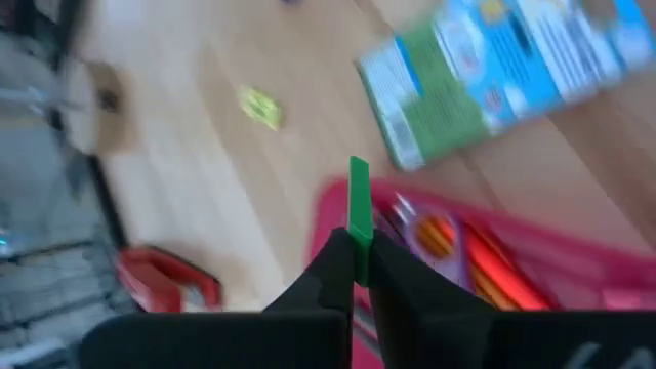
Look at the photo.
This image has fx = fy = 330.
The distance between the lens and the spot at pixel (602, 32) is 5.0 inches.
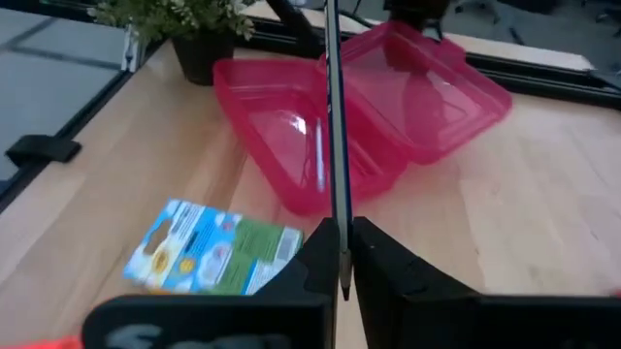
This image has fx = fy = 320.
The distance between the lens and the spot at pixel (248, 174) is 12.6 inches.
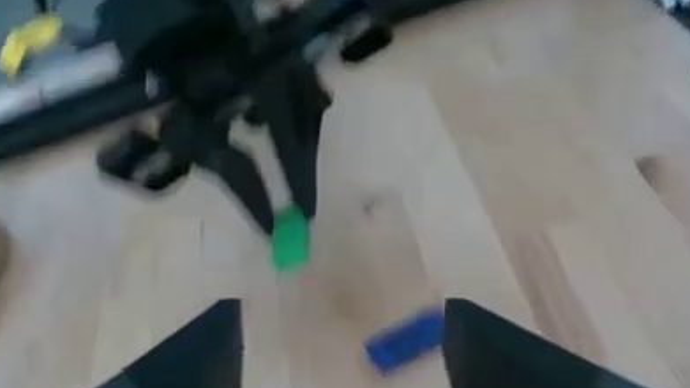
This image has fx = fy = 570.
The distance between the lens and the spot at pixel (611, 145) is 15.2 inches.
